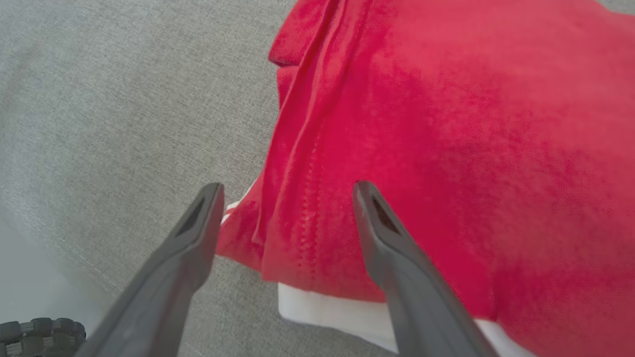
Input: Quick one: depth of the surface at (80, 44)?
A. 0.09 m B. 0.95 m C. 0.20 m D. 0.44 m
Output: C. 0.20 m
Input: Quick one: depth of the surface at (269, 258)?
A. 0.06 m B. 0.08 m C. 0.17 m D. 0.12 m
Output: D. 0.12 m
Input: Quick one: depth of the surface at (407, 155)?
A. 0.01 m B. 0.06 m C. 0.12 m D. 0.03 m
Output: C. 0.12 m
